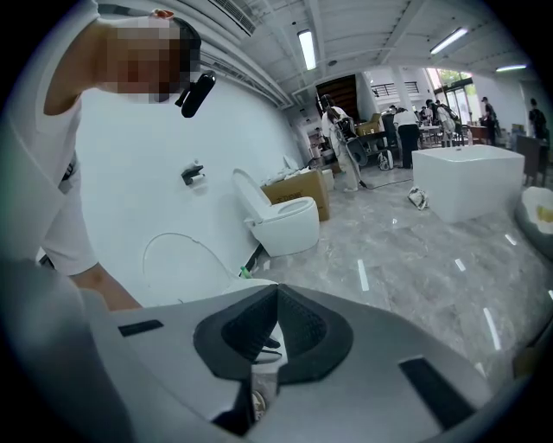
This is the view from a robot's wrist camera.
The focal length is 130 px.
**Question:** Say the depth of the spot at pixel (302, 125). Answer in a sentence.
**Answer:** The distance from the camera to the spot at pixel (302, 125) comes out to 5.25 metres.

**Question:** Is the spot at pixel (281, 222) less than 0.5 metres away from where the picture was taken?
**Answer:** No

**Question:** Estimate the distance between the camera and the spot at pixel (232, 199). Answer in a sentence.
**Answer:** The camera is separated from the spot at pixel (232, 199) by 1.33 metres.

